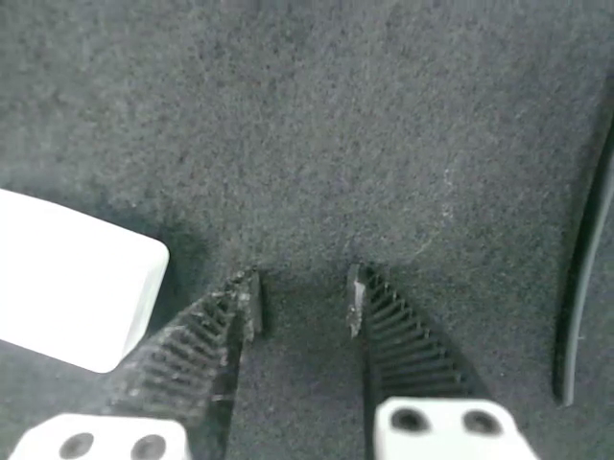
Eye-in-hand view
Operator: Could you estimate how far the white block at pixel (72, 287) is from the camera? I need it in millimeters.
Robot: 99 mm
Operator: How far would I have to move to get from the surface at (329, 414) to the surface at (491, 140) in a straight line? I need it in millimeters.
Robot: 91 mm
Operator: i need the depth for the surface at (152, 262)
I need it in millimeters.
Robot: 106 mm
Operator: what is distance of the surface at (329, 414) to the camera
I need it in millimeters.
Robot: 131 mm
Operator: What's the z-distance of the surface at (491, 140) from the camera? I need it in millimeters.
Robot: 116 mm
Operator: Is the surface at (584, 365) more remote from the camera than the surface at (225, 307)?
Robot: yes
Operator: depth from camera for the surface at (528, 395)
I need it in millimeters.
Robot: 133 mm
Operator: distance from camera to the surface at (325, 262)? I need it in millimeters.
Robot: 121 mm
